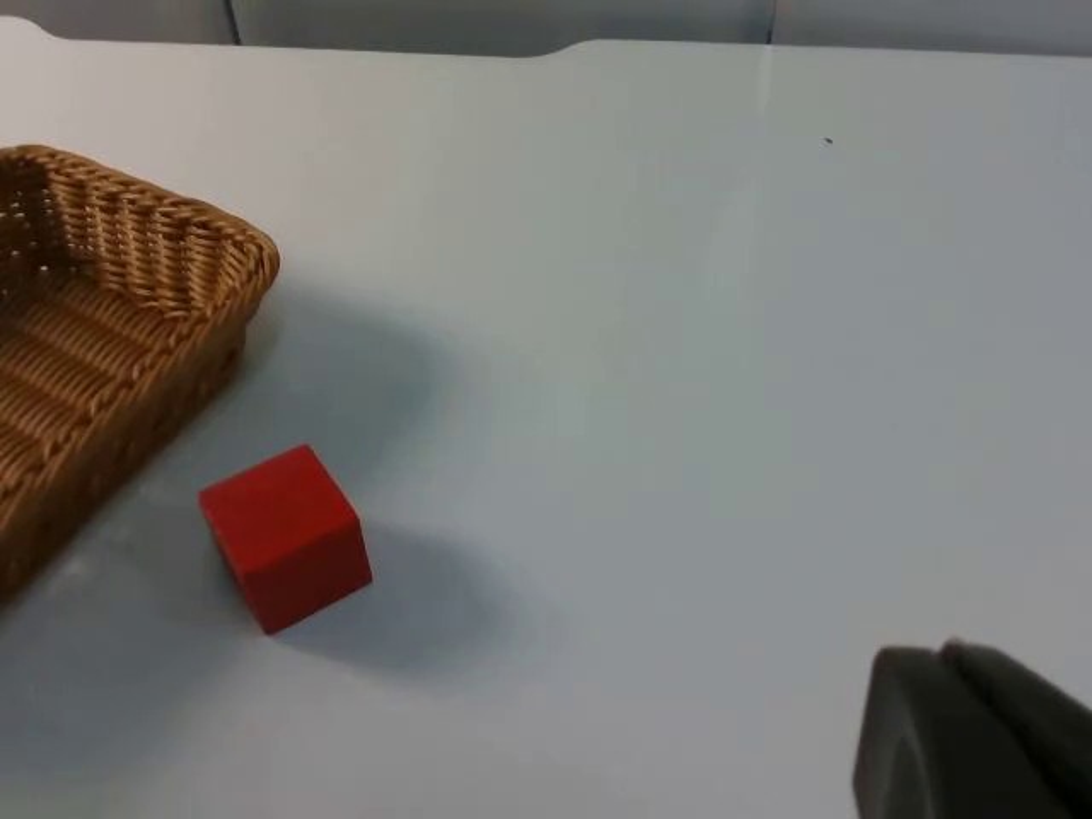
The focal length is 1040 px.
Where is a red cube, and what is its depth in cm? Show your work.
Pixel: (285, 528)
Opposite edges: (256, 465), (325, 607)
Apparent size = sqrt((325 - 256)^2 + (607 - 465)^2) = 158 px
Actual size ≈ 6.7 cm
Depth = focal length * actual size / apparent size = 1040 * 6.7 / 158 = 44.1 cm
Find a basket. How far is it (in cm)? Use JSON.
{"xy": [133, 282], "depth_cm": 56.8}
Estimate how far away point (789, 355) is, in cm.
54.8
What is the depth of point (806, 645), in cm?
43.6
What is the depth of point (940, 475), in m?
0.49
